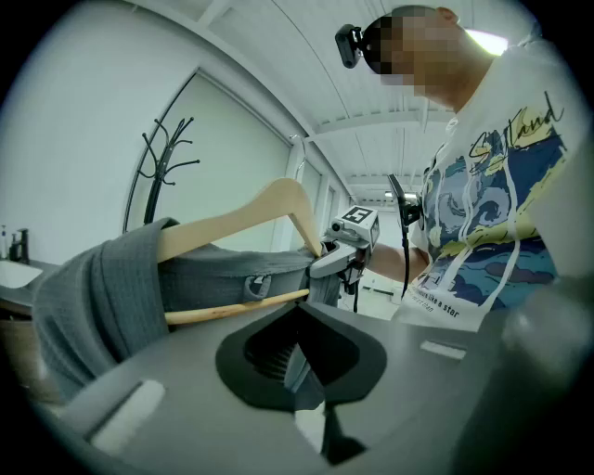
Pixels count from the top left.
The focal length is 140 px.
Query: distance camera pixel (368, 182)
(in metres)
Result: 2.764
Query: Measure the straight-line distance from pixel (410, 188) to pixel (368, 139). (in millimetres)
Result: 1487
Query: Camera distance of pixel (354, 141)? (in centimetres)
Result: 192.1
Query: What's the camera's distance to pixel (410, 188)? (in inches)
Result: 94.4
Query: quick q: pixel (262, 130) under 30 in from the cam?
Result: no
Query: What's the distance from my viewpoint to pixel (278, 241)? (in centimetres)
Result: 179.3
